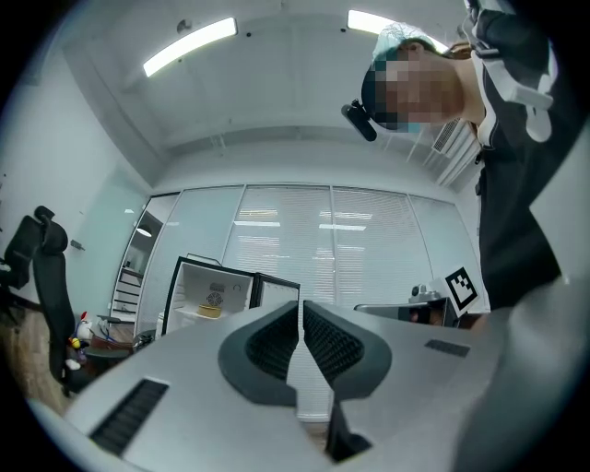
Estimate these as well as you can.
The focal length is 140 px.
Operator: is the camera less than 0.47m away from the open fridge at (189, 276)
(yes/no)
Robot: no
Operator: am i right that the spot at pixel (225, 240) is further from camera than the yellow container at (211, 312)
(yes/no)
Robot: yes
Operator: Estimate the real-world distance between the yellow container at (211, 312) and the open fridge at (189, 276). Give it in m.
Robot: About 0.26m, straight-line.
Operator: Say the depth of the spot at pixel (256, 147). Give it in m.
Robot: It's roughly 2.15m from the lens.
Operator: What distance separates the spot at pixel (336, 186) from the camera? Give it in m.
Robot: Roughly 1.67m.
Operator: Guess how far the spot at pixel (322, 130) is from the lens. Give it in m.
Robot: The spot at pixel (322, 130) sits about 2.05m away.
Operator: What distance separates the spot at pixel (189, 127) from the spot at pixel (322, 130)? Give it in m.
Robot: Around 2.40m, point to point.
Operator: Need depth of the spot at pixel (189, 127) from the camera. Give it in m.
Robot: Approximately 1.75m.
